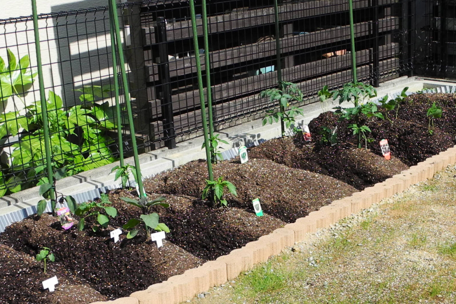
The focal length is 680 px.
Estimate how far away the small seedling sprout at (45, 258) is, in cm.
398.0
